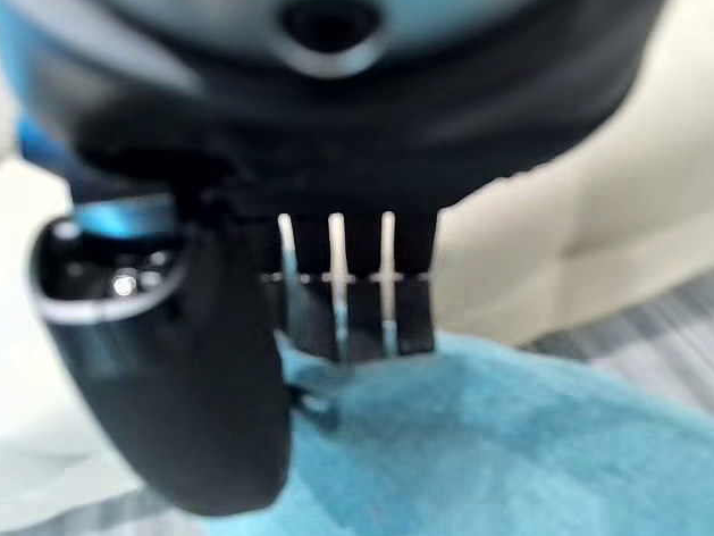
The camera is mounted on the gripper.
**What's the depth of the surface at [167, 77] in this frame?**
4.0 centimeters.

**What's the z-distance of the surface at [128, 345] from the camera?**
4.5 centimeters.

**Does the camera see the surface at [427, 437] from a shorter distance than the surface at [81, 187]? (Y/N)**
N.

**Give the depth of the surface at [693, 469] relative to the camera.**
7.6 centimeters.

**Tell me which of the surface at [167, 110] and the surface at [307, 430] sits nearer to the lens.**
The surface at [167, 110].

